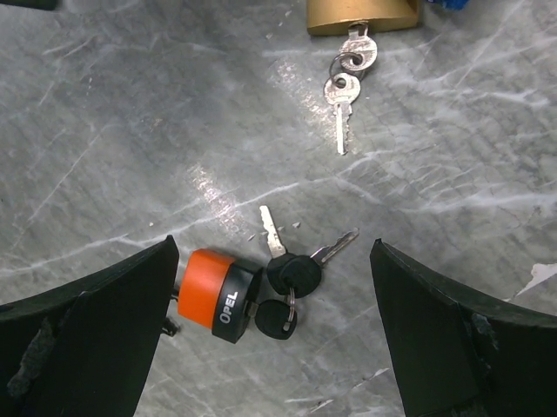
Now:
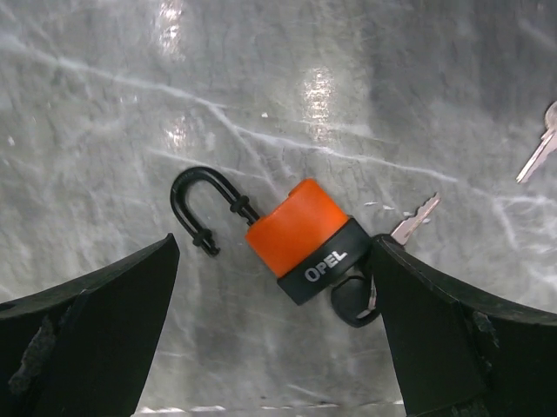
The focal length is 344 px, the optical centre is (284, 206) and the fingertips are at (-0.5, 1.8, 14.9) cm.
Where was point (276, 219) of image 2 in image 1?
[185, 290]
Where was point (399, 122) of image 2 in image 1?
[232, 171]
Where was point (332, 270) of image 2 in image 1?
[234, 308]
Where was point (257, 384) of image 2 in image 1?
[264, 412]
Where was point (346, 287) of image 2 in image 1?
[261, 313]
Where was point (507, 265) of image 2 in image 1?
[382, 218]
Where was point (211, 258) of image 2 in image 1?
[176, 336]
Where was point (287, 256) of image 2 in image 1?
[205, 313]
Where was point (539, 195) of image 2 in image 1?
[365, 153]
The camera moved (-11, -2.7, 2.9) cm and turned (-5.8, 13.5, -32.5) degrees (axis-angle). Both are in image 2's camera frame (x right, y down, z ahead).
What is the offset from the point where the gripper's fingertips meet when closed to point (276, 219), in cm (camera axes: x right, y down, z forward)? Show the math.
Same point in image 1: (185, 290)
Lens distortion: small
With the camera's turn undone = (185, 290) rotated by (5.8, -13.5, 32.5) degrees = (71, 166)
Disparity in x = 71 - 276 = -205 px
Pixels from centre = 71 - 284 = -213 px
Depth = (focal length * move right - pixels from centre * move ahead) / disparity = (344 * (-11) - (-213) * 2.9) / (-205) = (-3784 - (-617.7)) / (-205) = -3166.3 / (-205) = 15.4 cm
Right of the camera = (x - centre x) * depth / focal length = (276 - 284) * 15.4 / 344 = -0.4 cm
Down from the camera = (y - centre y) * depth / focal length = (219 - 206) * 15.4 / 344 = 0.6 cm
Offset = (right, down, depth) - fingertips = (-0.4, 0.6, 15.4) - (-0.5, 1.8, 14.9) = (0.1, -1.2, 0.5) cm
Between the fingers? maybe
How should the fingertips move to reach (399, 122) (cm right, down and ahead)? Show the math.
Same point in image 1: (232, 171)
Lens distortion: small
With the camera's turn undone = (232, 171) rotated by (5.8, -13.5, 32.5) degrees = (187, 86)
Disparity in x = 187 - 399 = -212 px
Pixels from centre = 187 - 284 = -97 px
Depth = (focal length * move right - pixels from centre * move ahead) / disparity = (344 * (-11) - (-97) * 2.9) / (-212) = (-3784 - (-281.3)) / (-212) = -3502.7 / (-212) = 16.5 cm
Right of the camera = (x - centre x) * depth / focal length = (399 - 284) * 16.5 / 344 = 5.5 cm
Down from the camera = (y - centre y) * depth / focal length = (122 - 206) * 16.5 / 344 = -4.0 cm
Offset = (right, down, depth) - fingertips = (5.5, -4.0, 16.5) - (-0.5, 1.8, 14.9) = (6.0, -5.8, 1.6) cm
Between the fingers? no
